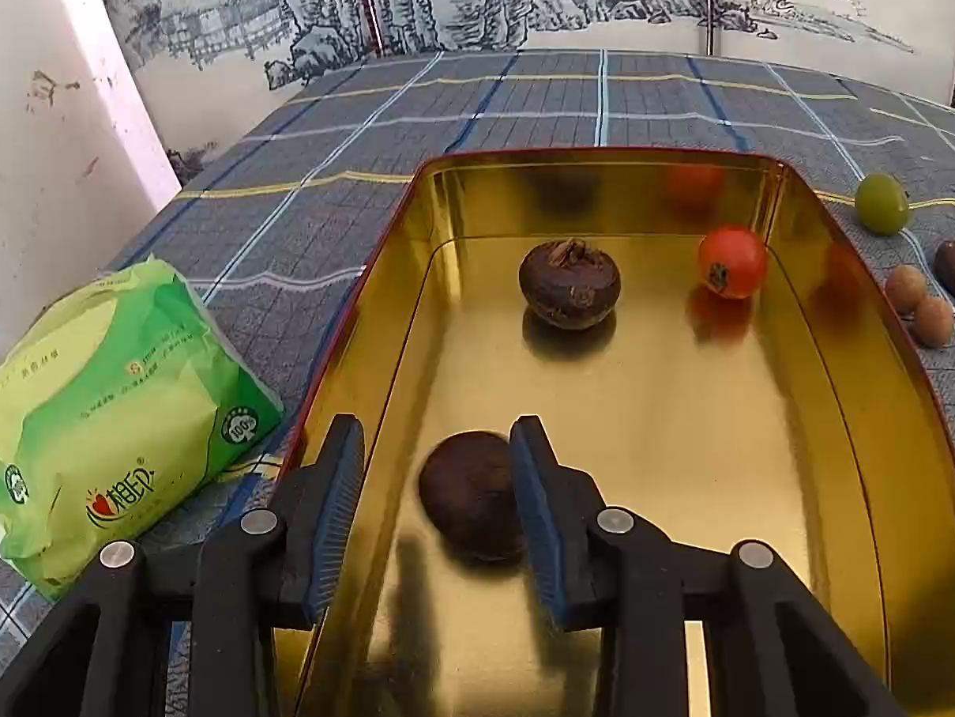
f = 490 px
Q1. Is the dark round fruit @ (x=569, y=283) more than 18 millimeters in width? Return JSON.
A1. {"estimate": true}

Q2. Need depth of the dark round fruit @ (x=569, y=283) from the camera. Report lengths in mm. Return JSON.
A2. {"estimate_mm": 180}

